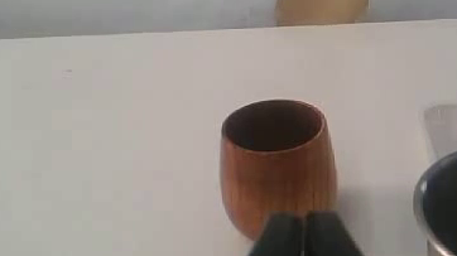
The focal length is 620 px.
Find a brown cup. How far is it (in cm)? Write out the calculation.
Location: (278, 169)
Edge pixels: (221, 175), (334, 159)
Span in the image = √((334 - 221)² + (175 - 159)²) = 114 px
Actual span ≈ 6.9 cm
Depth = focal length · actual span / span in the image = 620 · 6.9 / 114 = 37.5 cm
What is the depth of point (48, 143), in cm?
52.4
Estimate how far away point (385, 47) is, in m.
0.66
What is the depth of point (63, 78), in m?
0.62
